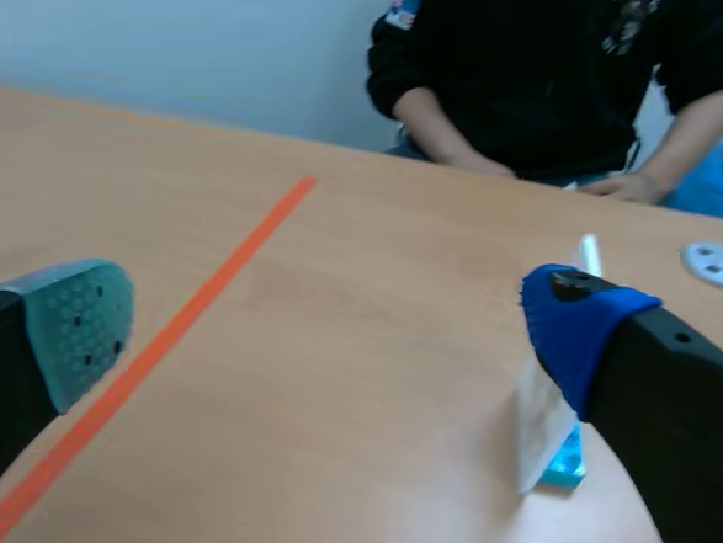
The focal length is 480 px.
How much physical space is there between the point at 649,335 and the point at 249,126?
1188mm

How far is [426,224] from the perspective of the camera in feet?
1.800

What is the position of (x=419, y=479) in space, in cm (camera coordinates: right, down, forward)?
(3.9, 14.1, 32.4)

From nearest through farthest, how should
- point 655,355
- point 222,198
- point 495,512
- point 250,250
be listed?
1. point 655,355
2. point 495,512
3. point 250,250
4. point 222,198

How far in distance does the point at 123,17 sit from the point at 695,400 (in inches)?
46.22

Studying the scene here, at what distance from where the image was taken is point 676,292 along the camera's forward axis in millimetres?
471

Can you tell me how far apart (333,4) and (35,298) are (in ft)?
3.545

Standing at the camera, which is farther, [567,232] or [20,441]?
[567,232]

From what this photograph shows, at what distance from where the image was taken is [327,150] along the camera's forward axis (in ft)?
2.226

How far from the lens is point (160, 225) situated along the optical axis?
1.772 ft

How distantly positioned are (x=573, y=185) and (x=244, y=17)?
747 millimetres

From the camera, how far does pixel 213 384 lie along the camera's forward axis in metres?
0.381

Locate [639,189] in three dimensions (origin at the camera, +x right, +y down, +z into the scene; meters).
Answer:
(0.422, -0.125, 0.715)

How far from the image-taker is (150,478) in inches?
12.71

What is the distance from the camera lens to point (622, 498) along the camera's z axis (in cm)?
31.5

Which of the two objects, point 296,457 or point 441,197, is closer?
point 296,457

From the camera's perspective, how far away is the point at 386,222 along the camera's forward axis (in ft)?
1.810

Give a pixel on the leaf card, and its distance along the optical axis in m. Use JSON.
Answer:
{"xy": [545, 410], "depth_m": 0.297}
